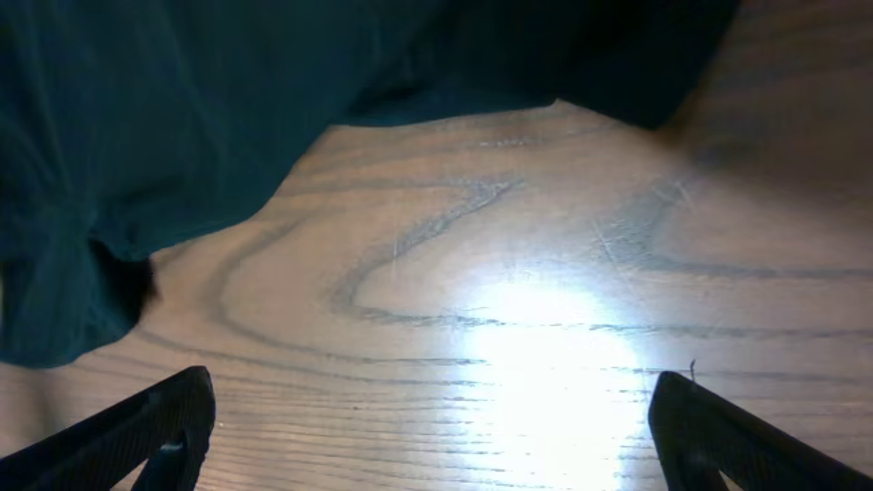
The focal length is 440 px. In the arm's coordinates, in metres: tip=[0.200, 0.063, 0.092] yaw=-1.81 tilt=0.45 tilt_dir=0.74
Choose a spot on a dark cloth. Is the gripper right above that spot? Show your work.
Dark cloth: pixel (171, 96)
Where the gripper would land: (524, 282)
Gap right in the picture: about -0.199 m
Gap up in the picture: about 0.087 m
Picture right, in the arm's axes = (cos(yaw), sin(yaw)) = (cos(-1.81), sin(-1.81)) = (-0.237, -0.972)
Picture up, in the arm's axes = (-sin(yaw), cos(yaw)) = (0.972, -0.237)
Move = gap right * picture right + gap up * picture up = -0.199 * (-0.237, -0.972) + 0.087 * (0.972, -0.237) = (0.132, 0.173) m
New position = tip + move = (0.200, 0.063) + (0.132, 0.173) = (0.332, 0.236) m
Distance to move = sqrt(0.132^2 + 0.173^2) = 0.218 m
Lined up (within 0.02 m)? 0.218 >= 0.02, so no
